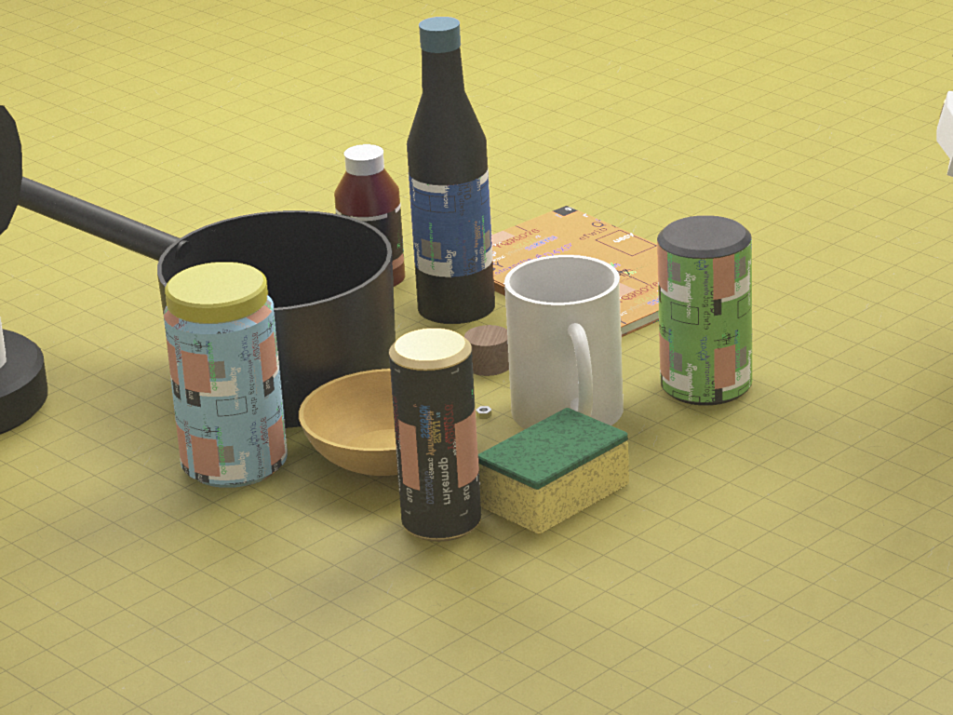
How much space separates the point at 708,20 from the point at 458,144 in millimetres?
684

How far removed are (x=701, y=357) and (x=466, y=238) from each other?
0.227m

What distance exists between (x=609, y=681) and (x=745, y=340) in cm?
37.2

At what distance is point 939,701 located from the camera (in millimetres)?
1584

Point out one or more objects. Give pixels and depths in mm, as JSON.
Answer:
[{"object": "mug", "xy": [564, 339], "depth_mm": 1855}, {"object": "can", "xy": [436, 434], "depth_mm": 1732}]

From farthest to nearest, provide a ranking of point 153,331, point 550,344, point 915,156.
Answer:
point 915,156 → point 153,331 → point 550,344

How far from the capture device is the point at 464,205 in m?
2.014

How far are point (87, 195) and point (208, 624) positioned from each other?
27.79 inches

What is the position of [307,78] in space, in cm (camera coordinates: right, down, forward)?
(-15.8, -26.1, 253.1)

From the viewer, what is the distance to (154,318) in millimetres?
2092

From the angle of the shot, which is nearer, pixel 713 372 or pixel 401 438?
pixel 401 438

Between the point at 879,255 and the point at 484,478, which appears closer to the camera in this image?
the point at 484,478

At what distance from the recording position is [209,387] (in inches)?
71.26

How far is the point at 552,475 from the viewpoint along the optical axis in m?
1.764

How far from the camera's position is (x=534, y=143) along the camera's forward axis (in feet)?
7.752

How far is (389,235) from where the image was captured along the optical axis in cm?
210.0

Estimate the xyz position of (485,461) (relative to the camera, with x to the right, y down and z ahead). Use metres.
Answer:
(0.006, 0.069, 1.785)

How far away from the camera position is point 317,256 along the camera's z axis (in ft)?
6.683
